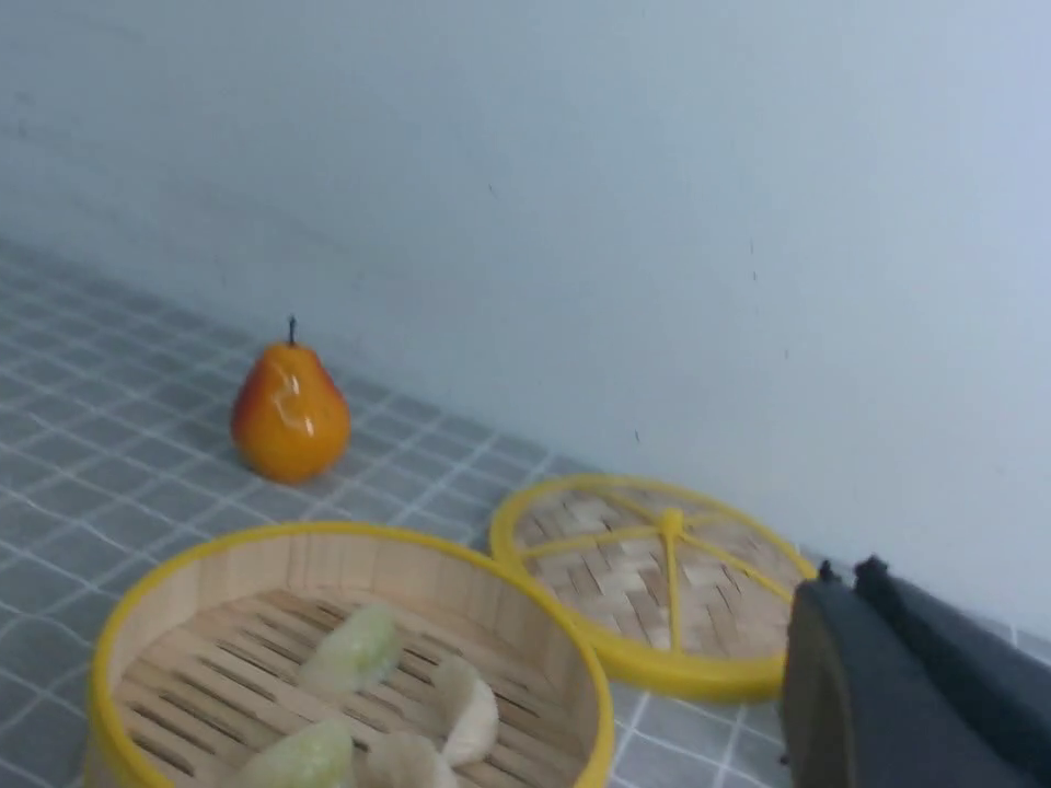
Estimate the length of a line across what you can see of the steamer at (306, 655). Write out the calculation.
Real span ≈ 22.1 cm
Edge pixels: (94, 655), (592, 655)
Span in the image = 592 − 94 = 498 px
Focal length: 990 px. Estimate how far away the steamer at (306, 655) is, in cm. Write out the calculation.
Distance from the camera = focal length × real span / span in the image = 990 × 22.1 / 498 = 43.9 cm
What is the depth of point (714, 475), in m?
0.706
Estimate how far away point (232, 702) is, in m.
0.460
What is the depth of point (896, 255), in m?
0.604
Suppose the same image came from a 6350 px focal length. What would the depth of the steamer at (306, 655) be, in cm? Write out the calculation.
Distance from the camera = focal length × real span / span in the image = 6350 × 22.1 / 498 = 281.8 cm
